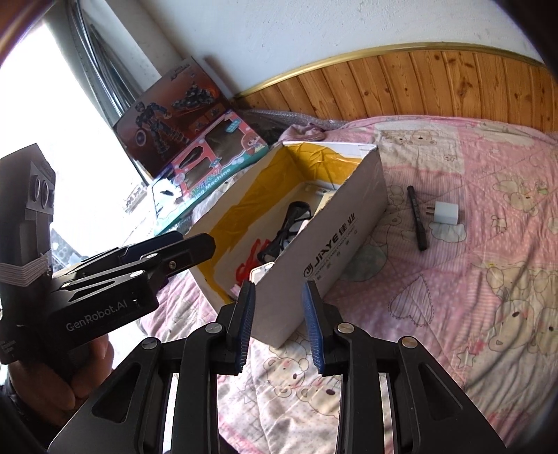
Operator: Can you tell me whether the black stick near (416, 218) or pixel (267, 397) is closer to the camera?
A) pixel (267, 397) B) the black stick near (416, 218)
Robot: A
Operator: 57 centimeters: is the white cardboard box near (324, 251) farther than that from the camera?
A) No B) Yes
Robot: A
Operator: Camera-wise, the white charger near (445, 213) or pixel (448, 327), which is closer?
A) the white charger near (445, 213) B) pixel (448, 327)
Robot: B
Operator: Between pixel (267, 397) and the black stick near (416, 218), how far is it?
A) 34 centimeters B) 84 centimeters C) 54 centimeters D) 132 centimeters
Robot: A
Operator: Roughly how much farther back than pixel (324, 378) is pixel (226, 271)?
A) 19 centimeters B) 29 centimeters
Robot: A
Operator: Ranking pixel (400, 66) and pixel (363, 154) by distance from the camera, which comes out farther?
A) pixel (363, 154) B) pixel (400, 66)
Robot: B
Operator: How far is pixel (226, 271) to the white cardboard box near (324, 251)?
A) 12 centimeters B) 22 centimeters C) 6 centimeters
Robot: B
